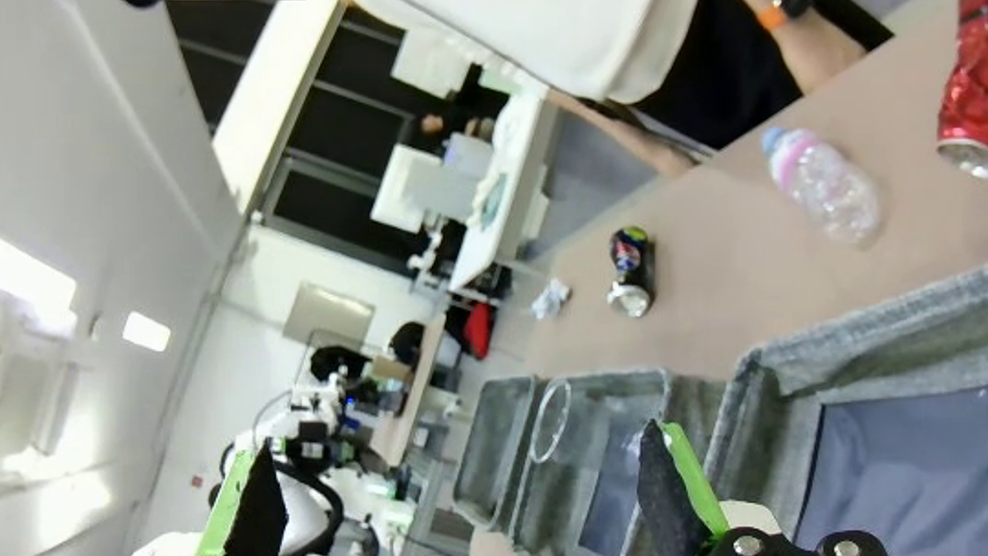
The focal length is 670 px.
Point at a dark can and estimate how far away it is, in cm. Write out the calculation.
Pixel: (630, 249)
Opposite edges: (631, 227), (631, 315)
Span in pixels = 315 - 227 = 88 px
Real span: about 11.2 cm
Depth = focal length * real span / span in pixels = 670 * 11.2 / 88 = 85.3 cm
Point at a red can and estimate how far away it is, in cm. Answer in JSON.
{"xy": [979, 130], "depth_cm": 29.4}
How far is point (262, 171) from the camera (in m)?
6.58
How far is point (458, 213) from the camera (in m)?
5.64
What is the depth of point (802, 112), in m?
0.57
